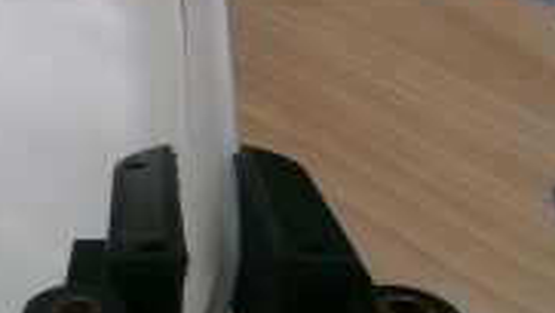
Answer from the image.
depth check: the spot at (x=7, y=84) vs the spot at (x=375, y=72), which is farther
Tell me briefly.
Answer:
The spot at (x=375, y=72), it's more distant.
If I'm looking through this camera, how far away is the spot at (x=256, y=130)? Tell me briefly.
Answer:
23.2 centimeters from the camera.
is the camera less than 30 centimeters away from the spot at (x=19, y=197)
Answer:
yes
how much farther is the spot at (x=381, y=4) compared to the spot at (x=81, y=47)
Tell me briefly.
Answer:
It's 5.3 centimeters farther away.
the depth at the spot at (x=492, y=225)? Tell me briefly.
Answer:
The spot at (x=492, y=225) sits about 23.0 centimeters away.
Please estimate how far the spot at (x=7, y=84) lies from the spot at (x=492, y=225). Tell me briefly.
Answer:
Just about 16.5 centimeters.
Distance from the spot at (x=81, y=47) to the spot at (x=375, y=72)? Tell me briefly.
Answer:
Just about 10.8 centimeters.
